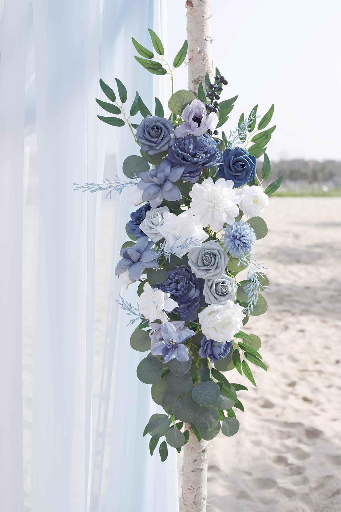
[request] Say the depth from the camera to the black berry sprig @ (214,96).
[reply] 42.0 inches
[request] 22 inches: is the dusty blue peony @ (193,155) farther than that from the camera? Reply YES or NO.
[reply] YES
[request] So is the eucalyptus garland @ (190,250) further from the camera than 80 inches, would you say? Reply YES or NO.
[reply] NO
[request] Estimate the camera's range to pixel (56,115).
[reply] 46.1 inches
